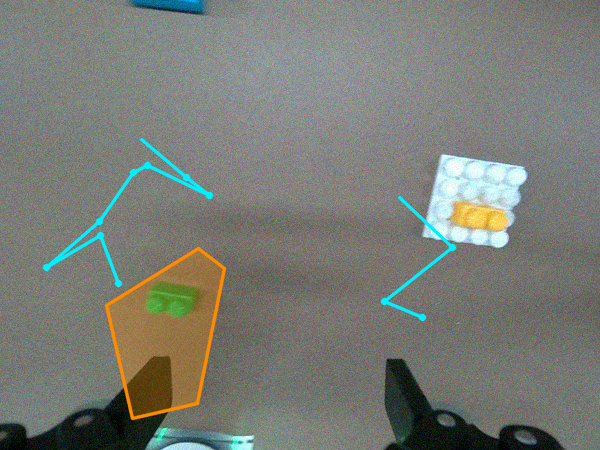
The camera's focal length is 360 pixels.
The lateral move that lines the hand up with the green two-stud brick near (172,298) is 184 millimeters to the left.
